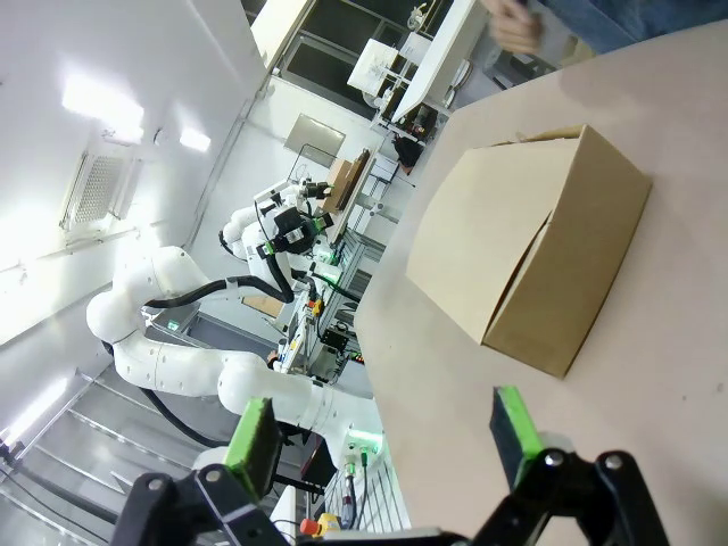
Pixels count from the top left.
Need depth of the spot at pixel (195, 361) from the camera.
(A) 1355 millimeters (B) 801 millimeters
B
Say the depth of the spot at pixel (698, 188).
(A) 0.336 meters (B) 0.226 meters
B
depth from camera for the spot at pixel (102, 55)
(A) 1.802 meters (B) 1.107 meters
A
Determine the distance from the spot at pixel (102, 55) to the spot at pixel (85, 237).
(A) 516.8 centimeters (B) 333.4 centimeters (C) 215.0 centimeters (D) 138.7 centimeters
D
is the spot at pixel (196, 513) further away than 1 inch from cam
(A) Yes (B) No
A
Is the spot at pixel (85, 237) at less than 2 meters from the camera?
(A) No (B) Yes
A
